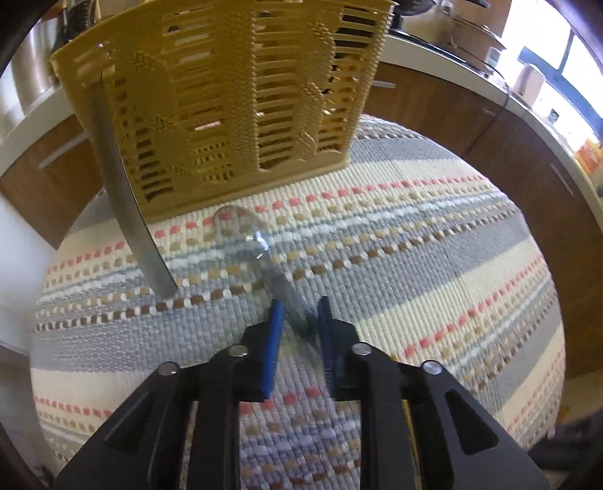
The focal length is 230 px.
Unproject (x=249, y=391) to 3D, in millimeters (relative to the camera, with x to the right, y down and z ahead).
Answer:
(-17, 46, 63)

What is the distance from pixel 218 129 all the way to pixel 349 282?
4.73 inches

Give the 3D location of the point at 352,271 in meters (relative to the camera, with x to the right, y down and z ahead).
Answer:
(0.033, 0.014, 0.145)

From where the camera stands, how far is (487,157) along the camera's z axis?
23.91 inches

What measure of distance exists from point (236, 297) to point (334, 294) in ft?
0.192

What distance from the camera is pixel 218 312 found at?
0.126 meters

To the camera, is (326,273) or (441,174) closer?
(326,273)

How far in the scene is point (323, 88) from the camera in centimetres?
11.1

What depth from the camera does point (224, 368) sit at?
0.067m

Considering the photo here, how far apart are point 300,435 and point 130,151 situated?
186 millimetres

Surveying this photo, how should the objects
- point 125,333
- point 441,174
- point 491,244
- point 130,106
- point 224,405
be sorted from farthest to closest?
1. point 441,174
2. point 491,244
3. point 125,333
4. point 130,106
5. point 224,405

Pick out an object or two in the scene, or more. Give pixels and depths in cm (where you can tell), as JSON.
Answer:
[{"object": "clear plastic spoon", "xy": [250, 235]}, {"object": "metal utensil", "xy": [124, 195]}, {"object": "striped woven mat", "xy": [413, 234], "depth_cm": 16.4}, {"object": "yellow slotted basket", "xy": [225, 94], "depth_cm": 9.3}]

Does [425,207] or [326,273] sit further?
[425,207]

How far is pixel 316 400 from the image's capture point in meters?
0.108

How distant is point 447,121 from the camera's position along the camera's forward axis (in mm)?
429

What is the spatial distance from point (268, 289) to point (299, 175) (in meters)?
0.091

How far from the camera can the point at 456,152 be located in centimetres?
55.2

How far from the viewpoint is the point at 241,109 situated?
105 millimetres
